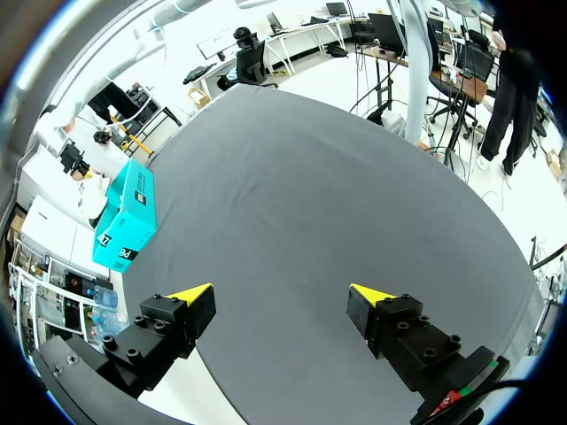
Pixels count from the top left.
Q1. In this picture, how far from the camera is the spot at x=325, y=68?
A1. 223.4 centimetres

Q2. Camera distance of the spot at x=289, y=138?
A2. 48.0 centimetres

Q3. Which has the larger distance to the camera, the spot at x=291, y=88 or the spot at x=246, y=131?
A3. the spot at x=291, y=88

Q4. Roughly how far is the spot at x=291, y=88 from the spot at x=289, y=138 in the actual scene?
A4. 232.5 centimetres

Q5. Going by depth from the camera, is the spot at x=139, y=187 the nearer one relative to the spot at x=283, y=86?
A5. yes

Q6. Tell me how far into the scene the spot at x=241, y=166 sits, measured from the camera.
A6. 49.5 centimetres

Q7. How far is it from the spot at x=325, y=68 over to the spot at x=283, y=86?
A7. 80.6 centimetres

